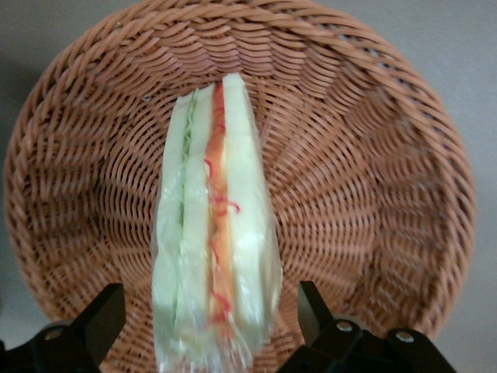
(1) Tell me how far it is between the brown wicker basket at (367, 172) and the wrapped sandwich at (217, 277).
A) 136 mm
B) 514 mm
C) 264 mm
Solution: A) 136 mm
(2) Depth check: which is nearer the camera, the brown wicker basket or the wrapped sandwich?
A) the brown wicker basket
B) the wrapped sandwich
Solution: B) the wrapped sandwich
